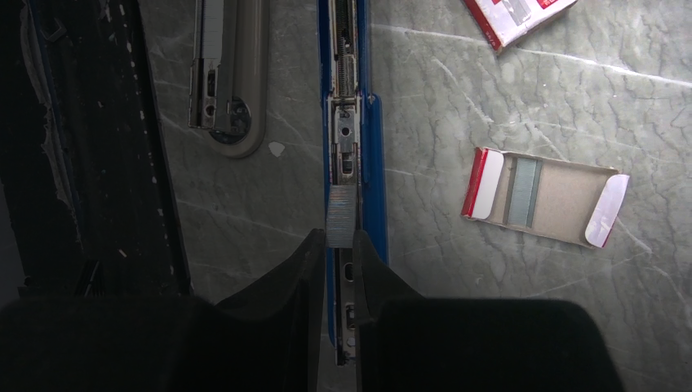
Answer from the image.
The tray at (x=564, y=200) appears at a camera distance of 0.184 meters.
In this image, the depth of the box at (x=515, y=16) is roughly 0.169 meters.
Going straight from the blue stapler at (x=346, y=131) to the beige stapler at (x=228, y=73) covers 0.070 meters.
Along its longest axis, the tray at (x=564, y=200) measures 0.073 meters.
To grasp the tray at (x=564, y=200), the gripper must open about 0.041 meters.
